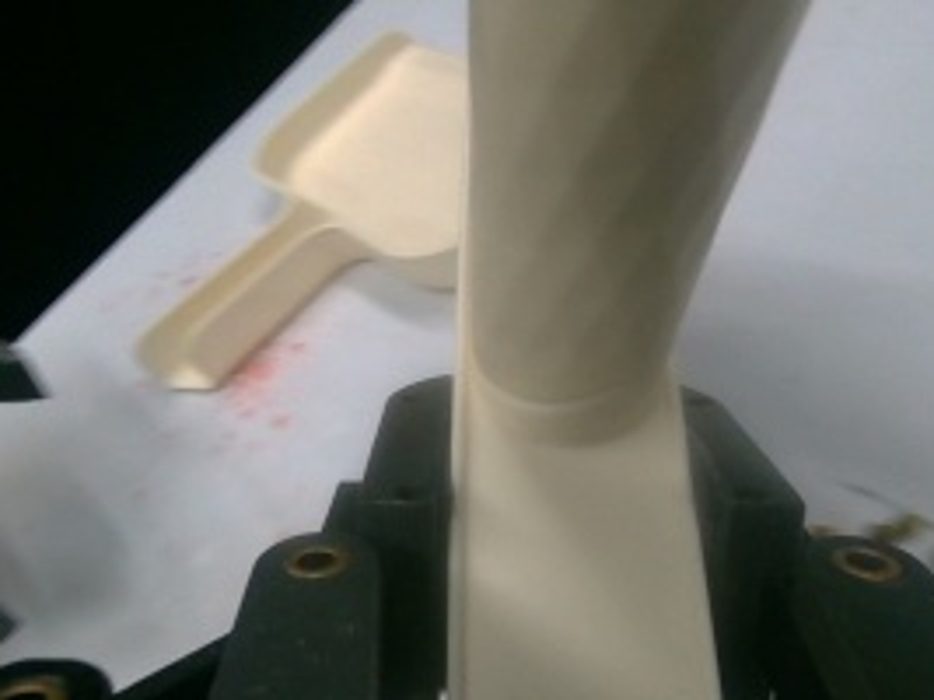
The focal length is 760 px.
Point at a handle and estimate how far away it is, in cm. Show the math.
Pixel: (204, 337)
Edge pixels: (160, 378), (334, 226)
Apparent size = √((334 − 160)² + (378 − 226)²) = 231 px
True size ≈ 8.4 cm
Depth = focal length × true size / apparent size = 760 × 8.4 / 231 = 27.6 cm
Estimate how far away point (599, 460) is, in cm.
9.1
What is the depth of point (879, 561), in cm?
7.3
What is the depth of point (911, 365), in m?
0.158
